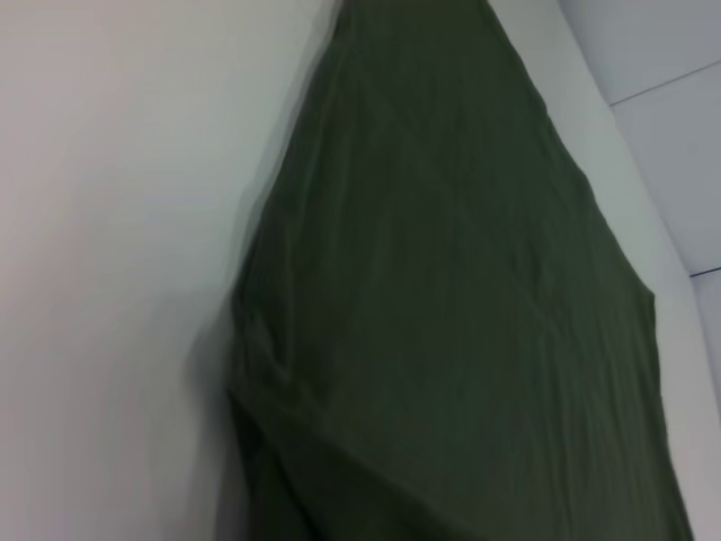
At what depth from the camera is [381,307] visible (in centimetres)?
27.1

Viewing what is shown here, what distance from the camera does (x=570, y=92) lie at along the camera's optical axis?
736 millimetres

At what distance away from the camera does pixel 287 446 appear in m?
0.185

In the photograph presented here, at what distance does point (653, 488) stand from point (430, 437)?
0.357 meters

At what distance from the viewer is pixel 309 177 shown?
0.254 meters

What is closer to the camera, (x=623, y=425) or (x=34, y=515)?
(x=34, y=515)

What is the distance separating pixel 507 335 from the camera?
38.0 cm

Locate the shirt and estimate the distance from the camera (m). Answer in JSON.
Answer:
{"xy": [452, 315], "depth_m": 0.327}

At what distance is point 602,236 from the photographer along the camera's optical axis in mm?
646

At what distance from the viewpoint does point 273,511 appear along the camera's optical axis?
179mm

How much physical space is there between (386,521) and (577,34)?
2.592ft

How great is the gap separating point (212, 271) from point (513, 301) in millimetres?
246

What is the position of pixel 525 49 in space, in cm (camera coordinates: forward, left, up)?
(61.3, -15.3, 20.0)

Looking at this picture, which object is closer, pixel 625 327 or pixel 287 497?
pixel 287 497

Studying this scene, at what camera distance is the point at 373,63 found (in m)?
0.335

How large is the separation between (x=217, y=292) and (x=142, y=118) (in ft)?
0.175

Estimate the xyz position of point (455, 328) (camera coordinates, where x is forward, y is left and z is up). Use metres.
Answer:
(0.325, -0.049, -0.025)

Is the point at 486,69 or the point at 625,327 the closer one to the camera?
the point at 486,69
